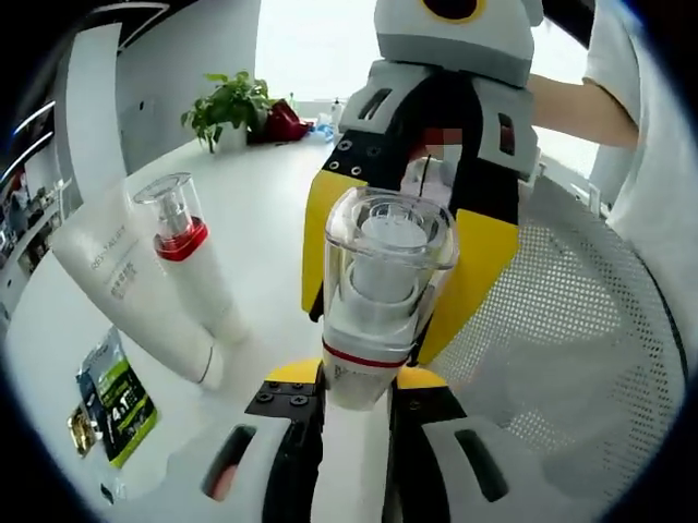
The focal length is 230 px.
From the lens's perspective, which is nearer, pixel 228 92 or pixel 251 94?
pixel 228 92

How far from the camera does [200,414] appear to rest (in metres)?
0.139

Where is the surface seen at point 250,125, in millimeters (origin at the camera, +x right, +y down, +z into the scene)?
(-409, -537, 731)

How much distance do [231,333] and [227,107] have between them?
2.618ft

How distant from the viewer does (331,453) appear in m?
0.136

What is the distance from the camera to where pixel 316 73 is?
1.649m

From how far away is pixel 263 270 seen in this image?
28.4cm

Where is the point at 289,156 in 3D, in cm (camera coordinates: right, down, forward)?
(-20.8, -34.1, 67.2)

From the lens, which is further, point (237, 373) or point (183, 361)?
point (237, 373)

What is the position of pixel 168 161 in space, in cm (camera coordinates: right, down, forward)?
(-84.4, -45.5, 72.3)

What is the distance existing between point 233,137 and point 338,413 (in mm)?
943

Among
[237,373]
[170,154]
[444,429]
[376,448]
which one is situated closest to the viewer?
[444,429]

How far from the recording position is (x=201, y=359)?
14.2 centimetres

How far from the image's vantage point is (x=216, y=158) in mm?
681

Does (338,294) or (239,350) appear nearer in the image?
(338,294)

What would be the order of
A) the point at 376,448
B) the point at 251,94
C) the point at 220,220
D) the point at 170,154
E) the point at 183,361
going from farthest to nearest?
the point at 170,154
the point at 251,94
the point at 220,220
the point at 376,448
the point at 183,361

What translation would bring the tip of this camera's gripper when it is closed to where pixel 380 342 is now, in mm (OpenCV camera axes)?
(10, -28, -63)

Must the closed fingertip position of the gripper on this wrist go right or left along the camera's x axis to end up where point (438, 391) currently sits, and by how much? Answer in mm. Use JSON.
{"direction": "right", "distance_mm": 37}

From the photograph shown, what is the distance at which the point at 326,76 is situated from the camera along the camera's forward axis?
1674 millimetres

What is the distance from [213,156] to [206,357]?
33.46 inches

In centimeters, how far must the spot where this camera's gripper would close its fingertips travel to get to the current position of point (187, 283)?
12.1

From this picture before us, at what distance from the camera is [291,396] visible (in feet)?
0.259

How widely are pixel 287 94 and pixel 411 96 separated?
243.3cm

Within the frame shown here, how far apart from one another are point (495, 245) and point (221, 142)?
3.156 ft

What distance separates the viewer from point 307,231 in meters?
0.077

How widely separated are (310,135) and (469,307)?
94.3 centimetres

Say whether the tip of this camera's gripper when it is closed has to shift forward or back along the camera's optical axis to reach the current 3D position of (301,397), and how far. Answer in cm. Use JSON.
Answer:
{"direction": "back", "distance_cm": 4.5}
